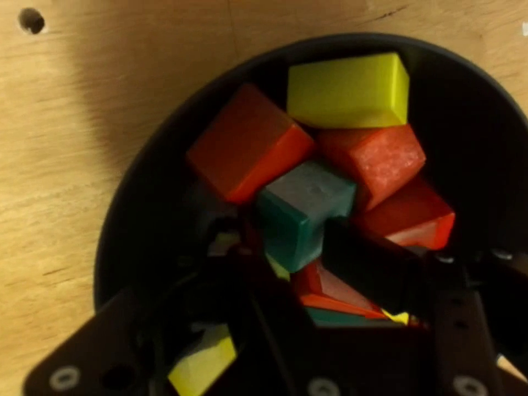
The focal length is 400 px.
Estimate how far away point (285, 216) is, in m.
0.14
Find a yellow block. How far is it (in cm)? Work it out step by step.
Pixel: (348, 93)
Edge pixels: (346, 58), (349, 128)
Apparent size = sqrt((349 - 346)**2 + (128 - 58)**2) = 70 px
Real size ~ 2.4 cm
Distance = focal length * real size / apparent size = 400 * 2.4 / 70 = 13.7 cm
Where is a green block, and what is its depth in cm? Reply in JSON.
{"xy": [304, 193], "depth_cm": 14.7}
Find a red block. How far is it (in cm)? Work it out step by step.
Pixel: (252, 145)
Edge pixels: (210, 186), (284, 112)
Apparent size = sqrt((284 - 210)**2 + (186 - 112)**2) = 105 px
Real size ~ 3.8 cm
Distance = focal length * real size / apparent size = 400 * 3.8 / 105 = 14.5 cm
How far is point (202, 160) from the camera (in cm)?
15.2
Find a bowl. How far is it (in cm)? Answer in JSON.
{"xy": [494, 154], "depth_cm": 15.2}
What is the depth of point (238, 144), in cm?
14.8
